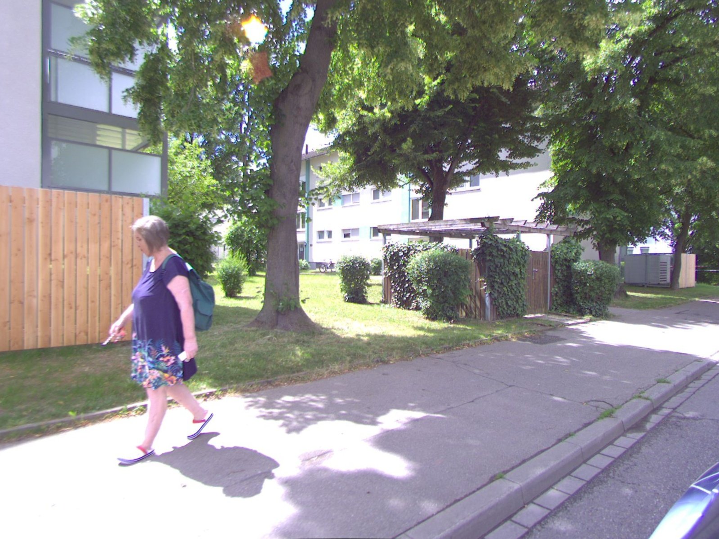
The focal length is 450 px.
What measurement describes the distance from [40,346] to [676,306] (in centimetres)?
1791

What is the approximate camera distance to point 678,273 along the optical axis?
915 inches

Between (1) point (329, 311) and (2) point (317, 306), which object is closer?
(1) point (329, 311)

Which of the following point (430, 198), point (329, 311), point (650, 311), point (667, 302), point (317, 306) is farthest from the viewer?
point (430, 198)

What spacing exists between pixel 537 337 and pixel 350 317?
3.74m

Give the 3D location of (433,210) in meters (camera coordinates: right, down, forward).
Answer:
(3.03, -2.34, 18.39)

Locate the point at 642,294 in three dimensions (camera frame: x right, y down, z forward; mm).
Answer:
(11946, 1013, 19183)

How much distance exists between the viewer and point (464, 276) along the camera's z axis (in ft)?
32.2

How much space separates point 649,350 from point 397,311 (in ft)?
16.9

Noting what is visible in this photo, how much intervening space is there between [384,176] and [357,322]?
44.6 feet

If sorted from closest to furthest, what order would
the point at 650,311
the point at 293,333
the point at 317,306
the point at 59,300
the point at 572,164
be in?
the point at 59,300
the point at 293,333
the point at 317,306
the point at 650,311
the point at 572,164

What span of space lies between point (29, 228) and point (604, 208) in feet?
54.6

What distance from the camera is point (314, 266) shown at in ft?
125

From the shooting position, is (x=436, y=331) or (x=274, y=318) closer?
(x=274, y=318)

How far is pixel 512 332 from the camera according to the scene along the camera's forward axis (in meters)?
8.59

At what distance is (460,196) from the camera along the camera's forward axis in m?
27.1

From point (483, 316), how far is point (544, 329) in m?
1.47

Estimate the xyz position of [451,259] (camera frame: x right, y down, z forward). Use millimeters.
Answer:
(2001, -199, 9721)

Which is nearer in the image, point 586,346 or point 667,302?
point 586,346

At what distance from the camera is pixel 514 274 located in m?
10.6

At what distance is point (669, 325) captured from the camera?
1102 centimetres

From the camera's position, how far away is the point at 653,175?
15209mm

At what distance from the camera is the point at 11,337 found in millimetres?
5145
